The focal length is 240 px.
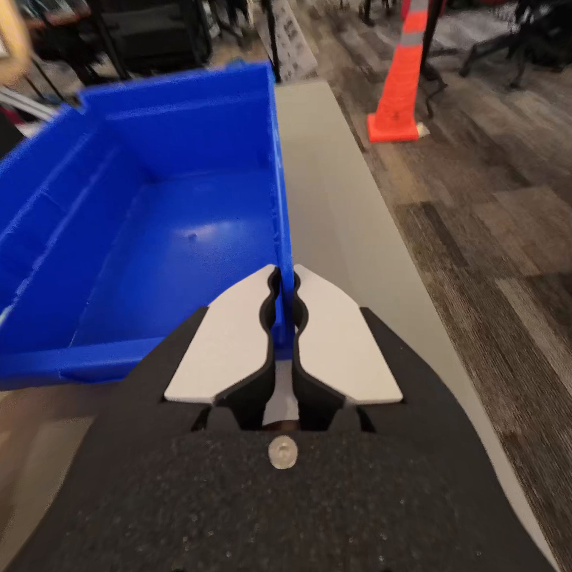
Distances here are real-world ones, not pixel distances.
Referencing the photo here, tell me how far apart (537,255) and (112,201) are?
1422mm

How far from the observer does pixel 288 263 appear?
0.118 m

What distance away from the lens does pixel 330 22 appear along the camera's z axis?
3.207 m

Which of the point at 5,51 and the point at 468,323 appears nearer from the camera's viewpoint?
the point at 5,51

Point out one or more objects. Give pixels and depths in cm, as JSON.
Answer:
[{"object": "table", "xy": [334, 216], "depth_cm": 26.0}]

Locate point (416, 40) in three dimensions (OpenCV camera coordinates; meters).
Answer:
(0.664, -1.254, 1.223)

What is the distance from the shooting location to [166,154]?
1.024 feet

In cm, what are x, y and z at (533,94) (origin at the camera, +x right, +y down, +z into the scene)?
(170.9, -131.9, 165.6)

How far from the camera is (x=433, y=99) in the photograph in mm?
1779

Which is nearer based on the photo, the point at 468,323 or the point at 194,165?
the point at 194,165

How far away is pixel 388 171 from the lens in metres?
1.376

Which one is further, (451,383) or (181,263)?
(181,263)

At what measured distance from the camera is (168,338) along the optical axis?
0.080m

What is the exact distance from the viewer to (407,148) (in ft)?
4.846

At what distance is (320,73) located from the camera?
7.480ft

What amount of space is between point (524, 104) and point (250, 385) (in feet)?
8.364

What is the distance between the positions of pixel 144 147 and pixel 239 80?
0.144 m

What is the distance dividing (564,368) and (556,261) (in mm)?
459
